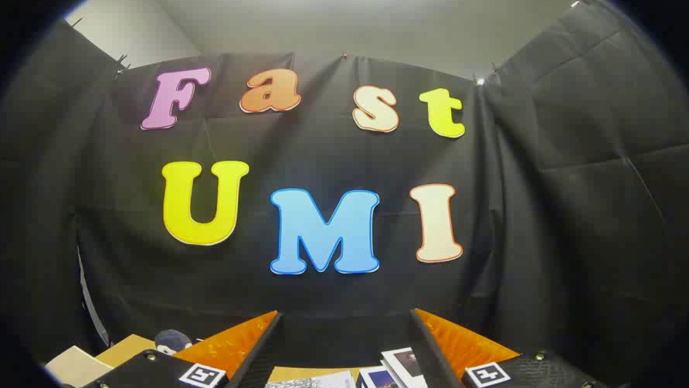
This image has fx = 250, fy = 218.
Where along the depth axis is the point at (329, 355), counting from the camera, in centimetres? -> 72.1
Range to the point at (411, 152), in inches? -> 37.4
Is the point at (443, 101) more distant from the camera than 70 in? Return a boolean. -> false
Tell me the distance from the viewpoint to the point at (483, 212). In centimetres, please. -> 93.0
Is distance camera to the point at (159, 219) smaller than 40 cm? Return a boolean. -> false
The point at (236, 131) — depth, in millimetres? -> 847
